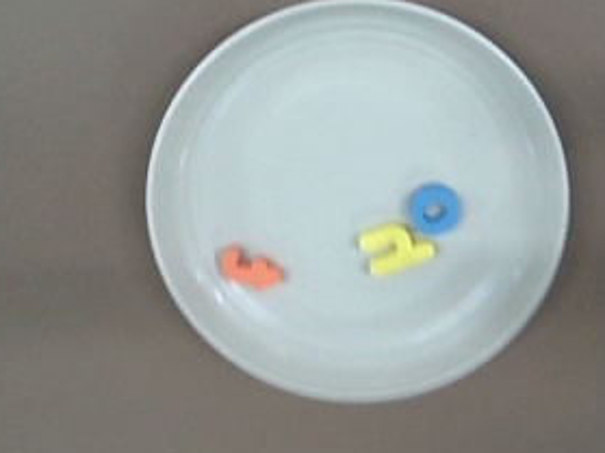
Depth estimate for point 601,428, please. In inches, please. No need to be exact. 18 inches.
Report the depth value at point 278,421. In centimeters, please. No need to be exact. 46 centimeters.
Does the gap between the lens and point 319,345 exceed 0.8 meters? No.
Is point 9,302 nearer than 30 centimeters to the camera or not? No.
